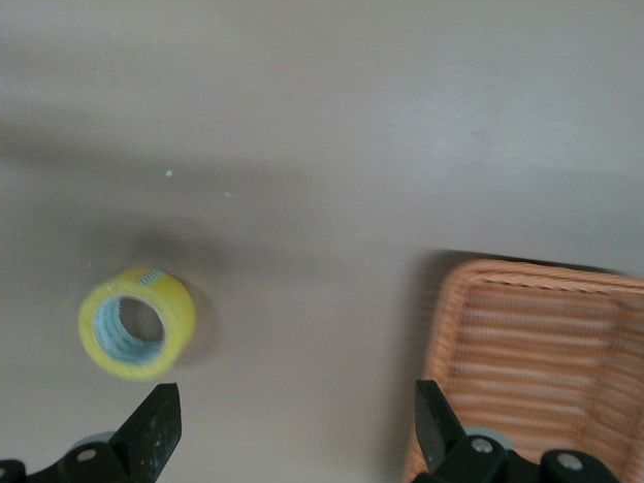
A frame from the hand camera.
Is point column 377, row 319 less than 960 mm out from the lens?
yes
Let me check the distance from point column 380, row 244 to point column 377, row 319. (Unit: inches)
3.3 in
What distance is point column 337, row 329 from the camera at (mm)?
440 mm
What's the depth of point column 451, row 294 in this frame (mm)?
374 mm
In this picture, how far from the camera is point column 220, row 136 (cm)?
40.0 cm
